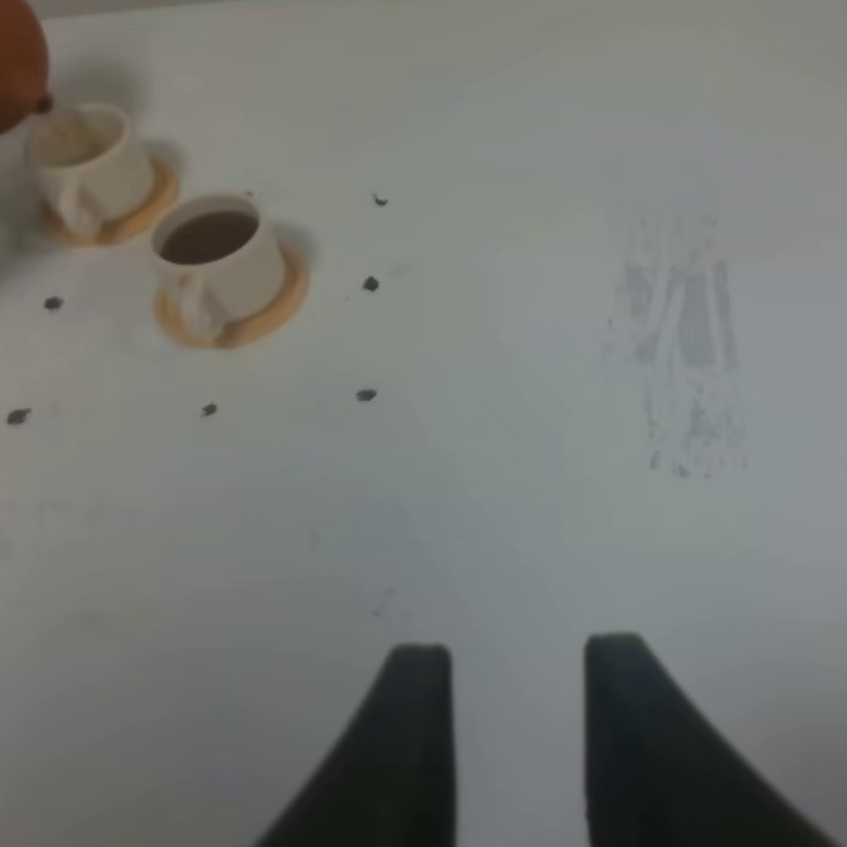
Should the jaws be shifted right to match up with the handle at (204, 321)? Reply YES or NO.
NO
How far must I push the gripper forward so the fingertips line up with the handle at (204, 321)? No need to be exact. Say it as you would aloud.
thirty-eight centimetres
